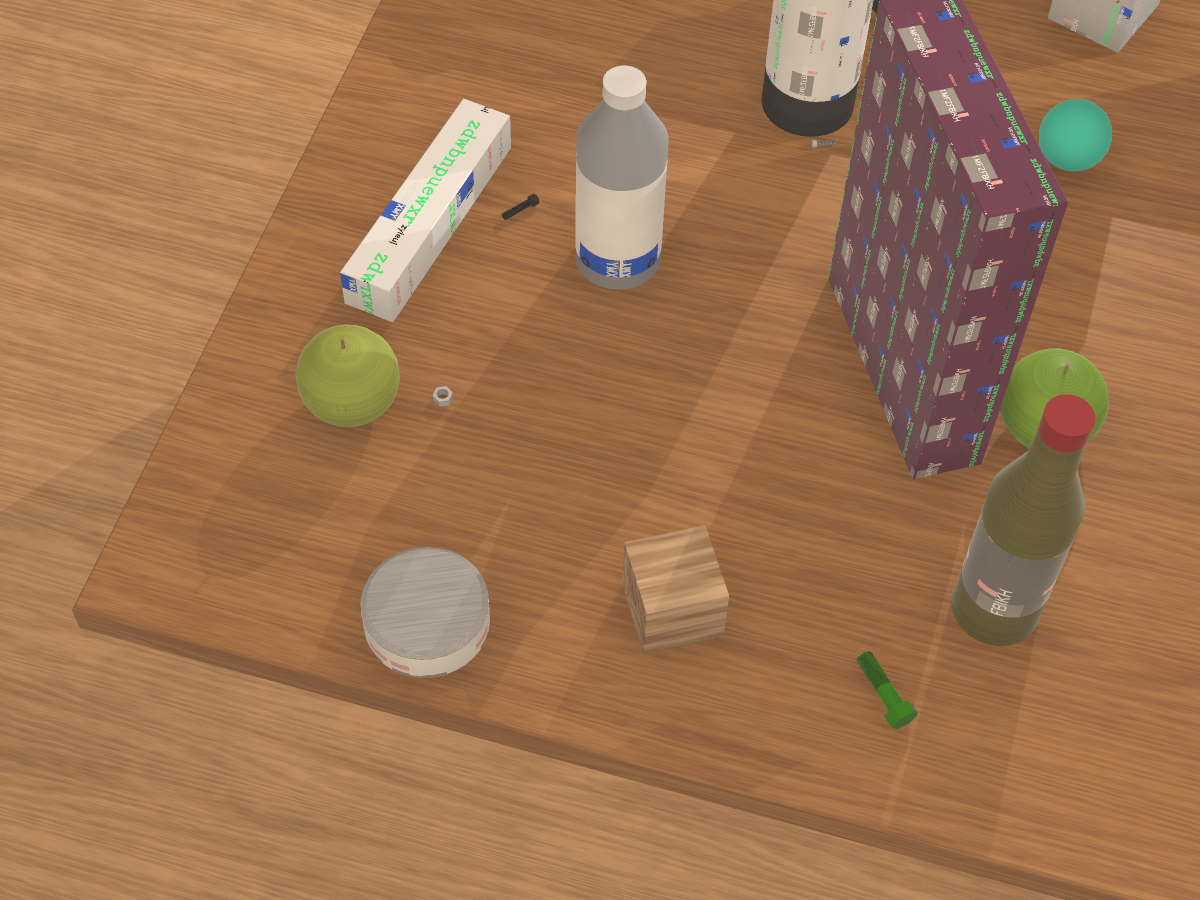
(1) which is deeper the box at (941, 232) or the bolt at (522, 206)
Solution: bolt
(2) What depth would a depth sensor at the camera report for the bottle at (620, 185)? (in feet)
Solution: 4.5
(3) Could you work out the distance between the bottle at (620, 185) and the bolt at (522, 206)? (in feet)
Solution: 0.5
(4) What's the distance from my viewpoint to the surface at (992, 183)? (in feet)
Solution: 3.8
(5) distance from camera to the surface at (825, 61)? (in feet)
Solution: 4.9
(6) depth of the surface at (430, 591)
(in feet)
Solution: 4.2
